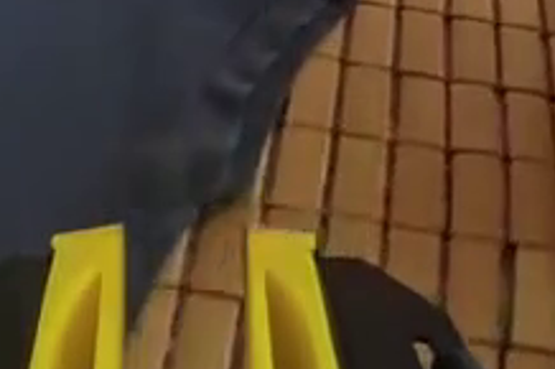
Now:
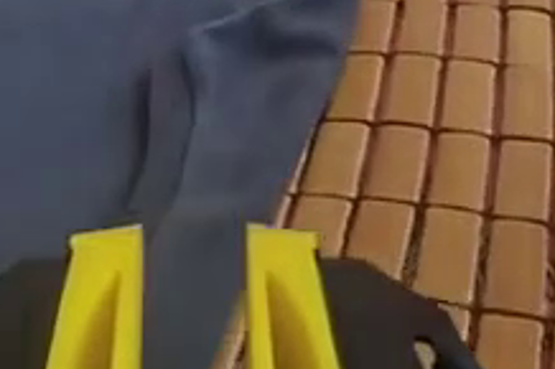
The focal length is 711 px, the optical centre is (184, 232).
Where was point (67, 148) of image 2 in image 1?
out of view
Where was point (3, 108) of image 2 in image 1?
out of view
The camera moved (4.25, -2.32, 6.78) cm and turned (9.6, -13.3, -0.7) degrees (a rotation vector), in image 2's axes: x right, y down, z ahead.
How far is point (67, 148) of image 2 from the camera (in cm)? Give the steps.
Same point in image 1: out of view, so can't triangulate
Estimated depth: about 43.3 cm
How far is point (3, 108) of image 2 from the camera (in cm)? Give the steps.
Same point in image 1: out of view, so can't triangulate
Estimated depth: about 47.9 cm
